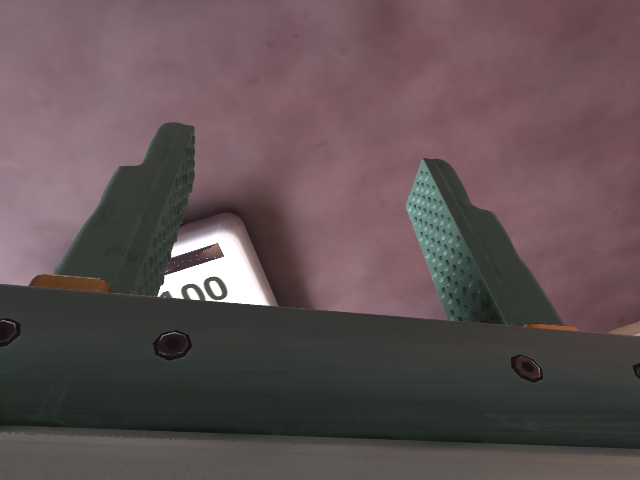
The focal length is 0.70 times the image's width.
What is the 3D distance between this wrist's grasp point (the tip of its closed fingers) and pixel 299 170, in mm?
68

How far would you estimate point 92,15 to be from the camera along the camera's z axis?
0.581 feet

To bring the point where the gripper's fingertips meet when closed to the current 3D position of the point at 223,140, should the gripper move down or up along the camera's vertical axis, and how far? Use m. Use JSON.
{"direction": "up", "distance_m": 0.022}

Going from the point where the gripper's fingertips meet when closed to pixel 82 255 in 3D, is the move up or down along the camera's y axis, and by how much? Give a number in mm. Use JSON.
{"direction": "down", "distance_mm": 27}

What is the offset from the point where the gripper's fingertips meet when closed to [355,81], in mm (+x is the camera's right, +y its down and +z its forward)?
(20, -47, 51)

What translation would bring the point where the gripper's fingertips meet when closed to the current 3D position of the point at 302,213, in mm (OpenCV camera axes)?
(-5, 10, 78)

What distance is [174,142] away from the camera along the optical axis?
12.7 cm

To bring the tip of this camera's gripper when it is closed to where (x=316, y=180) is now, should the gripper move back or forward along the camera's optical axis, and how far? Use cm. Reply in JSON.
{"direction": "forward", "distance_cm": 7.0}

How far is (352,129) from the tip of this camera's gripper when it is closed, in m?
0.070

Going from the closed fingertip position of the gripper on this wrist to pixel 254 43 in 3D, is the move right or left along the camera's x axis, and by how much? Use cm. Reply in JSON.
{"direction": "left", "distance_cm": 2.3}

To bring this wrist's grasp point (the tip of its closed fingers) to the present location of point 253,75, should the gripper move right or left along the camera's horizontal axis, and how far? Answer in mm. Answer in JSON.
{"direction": "left", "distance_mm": 25}

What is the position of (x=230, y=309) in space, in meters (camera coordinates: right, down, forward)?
(-0.013, 0.010, 0.065)

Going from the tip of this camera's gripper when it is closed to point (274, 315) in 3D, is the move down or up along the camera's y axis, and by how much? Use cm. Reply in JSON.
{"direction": "down", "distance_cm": 3.5}

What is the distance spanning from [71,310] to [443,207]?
3.91 inches

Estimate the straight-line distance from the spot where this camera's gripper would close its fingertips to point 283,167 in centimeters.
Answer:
6.7

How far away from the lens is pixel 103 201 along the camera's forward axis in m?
0.101

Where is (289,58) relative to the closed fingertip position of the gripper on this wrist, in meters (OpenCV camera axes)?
(-0.009, -0.054, 0.043)

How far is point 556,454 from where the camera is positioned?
5.6 centimetres

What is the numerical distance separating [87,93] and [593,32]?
0.224 m

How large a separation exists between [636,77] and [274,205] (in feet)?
0.607
